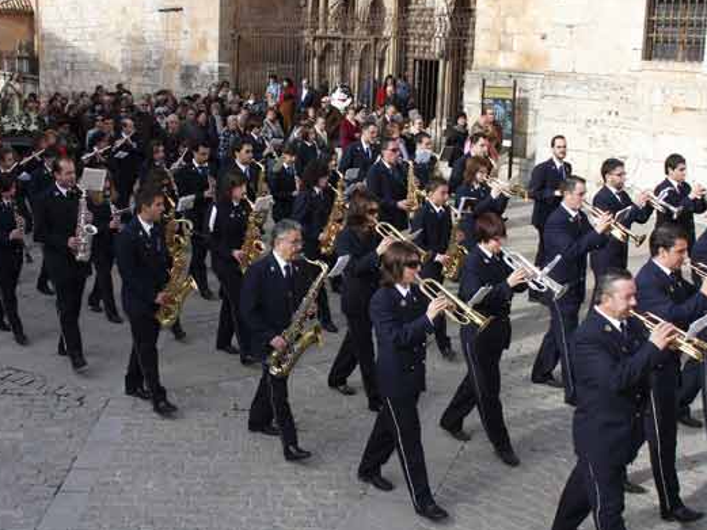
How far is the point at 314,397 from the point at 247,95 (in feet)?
47.2

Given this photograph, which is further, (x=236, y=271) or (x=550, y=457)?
(x=236, y=271)

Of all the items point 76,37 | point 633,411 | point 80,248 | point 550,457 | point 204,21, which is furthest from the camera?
point 76,37

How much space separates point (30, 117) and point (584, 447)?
1395 centimetres

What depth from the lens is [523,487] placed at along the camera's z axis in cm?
628

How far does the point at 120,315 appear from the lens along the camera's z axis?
10.1m

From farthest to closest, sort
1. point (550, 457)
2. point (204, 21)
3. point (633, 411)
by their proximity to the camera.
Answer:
point (204, 21), point (550, 457), point (633, 411)

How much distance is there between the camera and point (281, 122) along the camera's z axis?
59.6 ft

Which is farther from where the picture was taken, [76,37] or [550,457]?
[76,37]

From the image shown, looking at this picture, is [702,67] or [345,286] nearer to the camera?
[345,286]

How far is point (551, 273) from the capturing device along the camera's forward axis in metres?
7.86

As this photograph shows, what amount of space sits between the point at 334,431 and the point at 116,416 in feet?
5.60

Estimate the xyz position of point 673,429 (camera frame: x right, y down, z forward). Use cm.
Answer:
(196, 100, 581)

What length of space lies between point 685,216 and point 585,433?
5.43 m

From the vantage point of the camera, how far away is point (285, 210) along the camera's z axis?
11071 millimetres

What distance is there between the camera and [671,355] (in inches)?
217

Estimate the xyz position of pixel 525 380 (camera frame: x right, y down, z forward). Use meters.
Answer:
(1.49, 1.00, 8.23)

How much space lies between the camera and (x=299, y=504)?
19.7 feet

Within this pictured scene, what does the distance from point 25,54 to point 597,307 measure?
31.8 metres

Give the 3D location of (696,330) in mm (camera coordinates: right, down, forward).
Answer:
(1866, 354, 5168)

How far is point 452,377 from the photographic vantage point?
8.28 m

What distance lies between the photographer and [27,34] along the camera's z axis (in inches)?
1510

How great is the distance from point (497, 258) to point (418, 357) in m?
1.31
